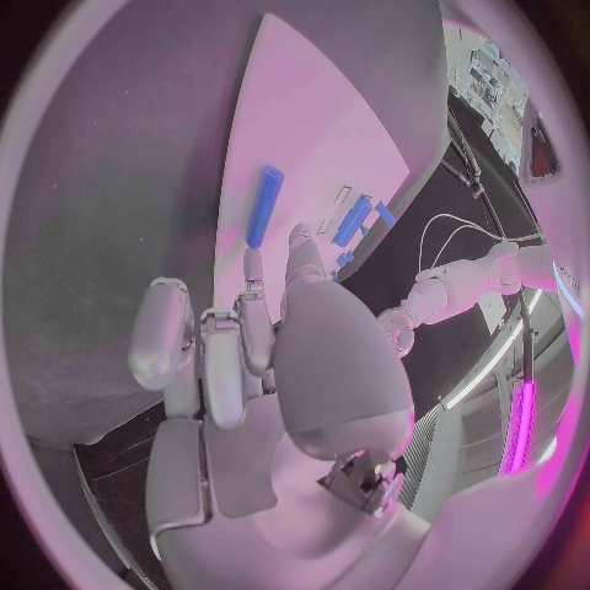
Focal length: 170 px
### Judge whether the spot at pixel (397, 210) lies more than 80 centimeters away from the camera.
No

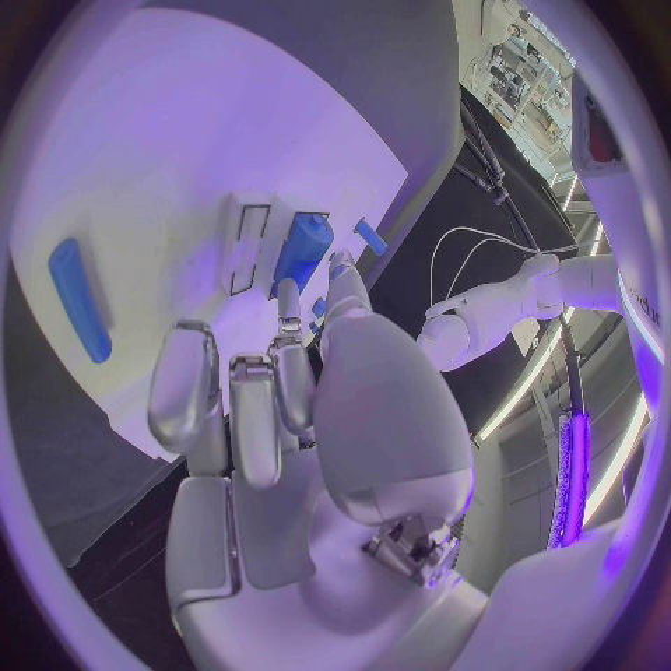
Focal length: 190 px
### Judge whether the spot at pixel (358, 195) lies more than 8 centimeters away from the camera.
Yes

